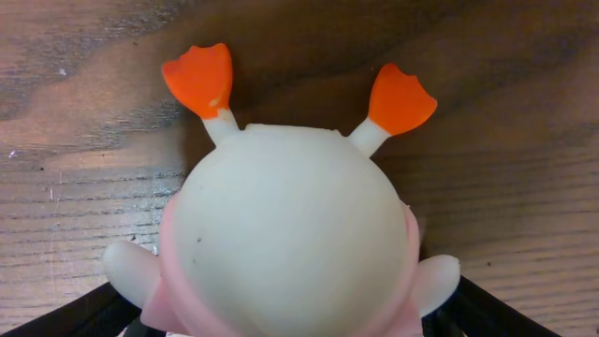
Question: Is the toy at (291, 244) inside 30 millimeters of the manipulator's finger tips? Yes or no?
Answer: no

